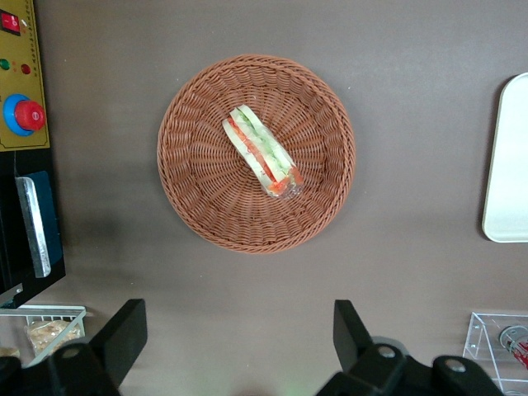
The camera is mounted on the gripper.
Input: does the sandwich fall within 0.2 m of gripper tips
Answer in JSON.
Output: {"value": false}
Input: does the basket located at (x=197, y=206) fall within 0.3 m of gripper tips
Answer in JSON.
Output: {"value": false}
